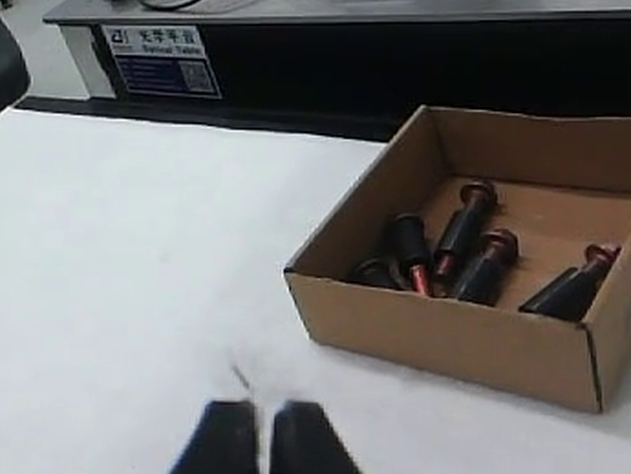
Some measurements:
[INFO] spatial distance the spot at pixel (353, 194) to the box at (465, 330): 11.2 cm
[INFO] spatial distance the spot at pixel (52, 312) to the spot at pixel (267, 324): 15.5 cm
[INFO] spatial distance the spot at pixel (106, 64) to the spot at pixel (145, 416): 46.5 cm
[INFO] spatial distance the spot at pixel (507, 341) to the spot at pixel (110, 105): 52.8 cm
